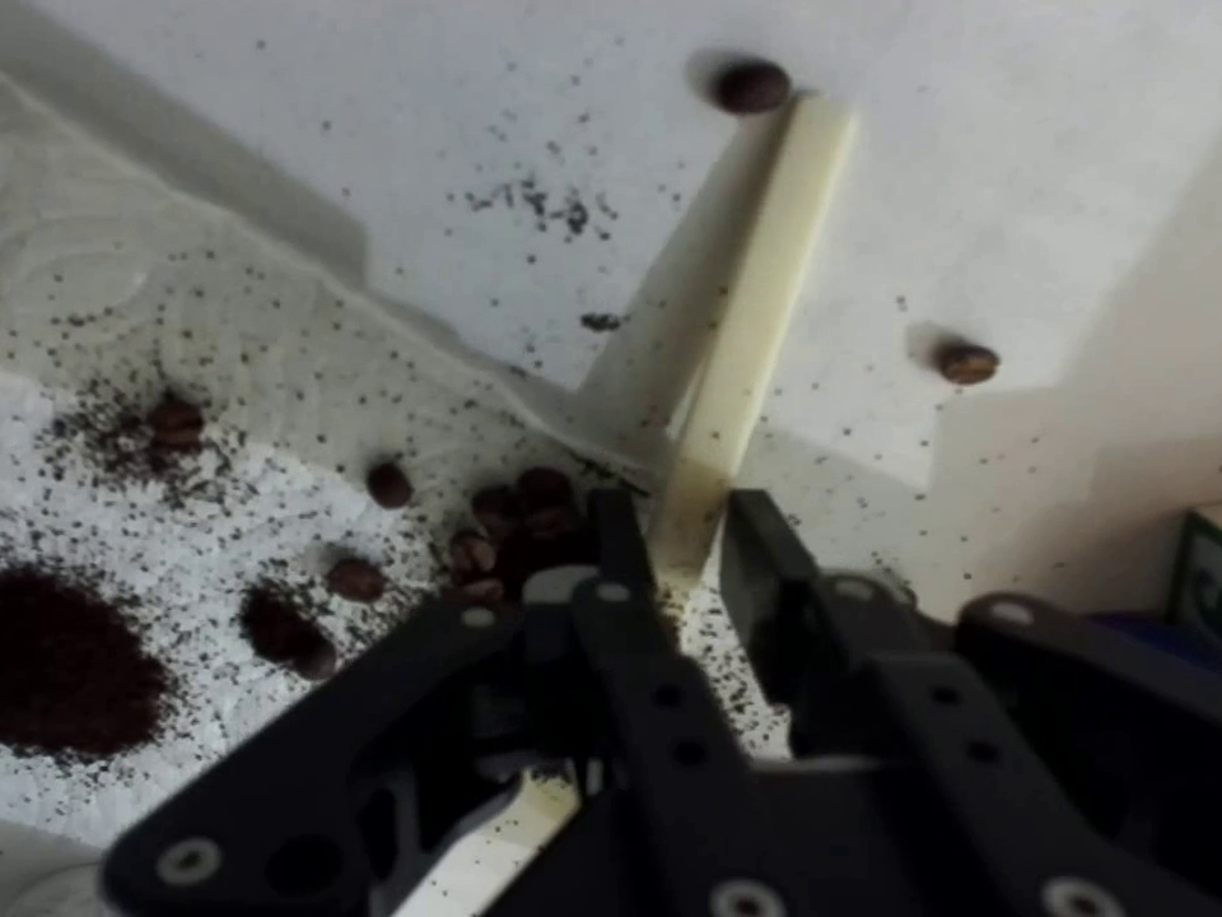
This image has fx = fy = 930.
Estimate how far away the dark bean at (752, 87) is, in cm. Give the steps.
Real size ~ 1.2 cm
Edge pixels: (716, 87), (791, 87)
Size in pixels = 791 - 716 = 75 px
Distance from the camera = focal length * real size / size in pixels = 930 * 1.2 / 75 = 14.9 cm
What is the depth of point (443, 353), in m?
0.164
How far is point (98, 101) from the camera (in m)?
0.146
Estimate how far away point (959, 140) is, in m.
0.152
